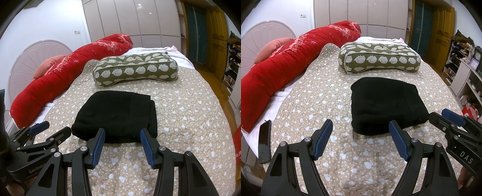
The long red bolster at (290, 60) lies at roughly 0.315 meters from the camera.
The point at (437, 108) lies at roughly 0.255 meters from the camera.
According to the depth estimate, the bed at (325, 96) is 0.305 meters from the camera.
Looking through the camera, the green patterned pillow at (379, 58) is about 0.364 meters away.
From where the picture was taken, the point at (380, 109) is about 0.201 meters away.
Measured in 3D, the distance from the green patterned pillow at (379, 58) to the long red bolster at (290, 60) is 0.407 meters.
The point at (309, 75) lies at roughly 0.397 meters from the camera.
